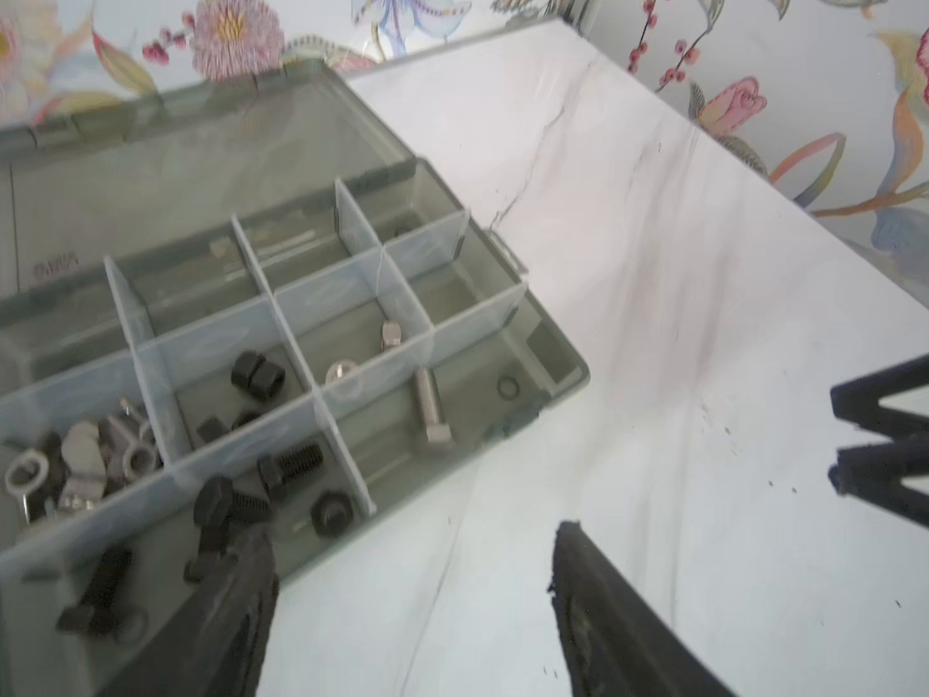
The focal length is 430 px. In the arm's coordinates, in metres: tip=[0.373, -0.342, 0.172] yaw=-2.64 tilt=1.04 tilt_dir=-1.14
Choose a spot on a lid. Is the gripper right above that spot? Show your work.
Lid: at (111, 180)
Spot straight below the gripper: (374, 579)
Offset right in the picture ≈ -0.225 m
Offset up in the picture ≈ 0.260 m
Picture right, in the arm's axes = (cos(yaw), sin(yaw)) = (cos(-2.64), sin(-2.64)) = (-0.877, -0.481)
Picture up, in the arm's axes = (-sin(yaw), cos(yaw)) = (0.481, -0.877)
Move = offset right × picture right + offset up × picture up = -0.225 × (-0.877, -0.481) + 0.260 × (0.481, -0.877) = (0.322, -0.120) m
Goal = tip + move = (0.373, -0.342) + (0.322, -0.120) = (0.695, -0.462) m
Length of the move = √(0.322² + (-0.120)²) = 0.344 m
Lined up (within 0.02 m)? 0.344 ≥ 0.02, so no
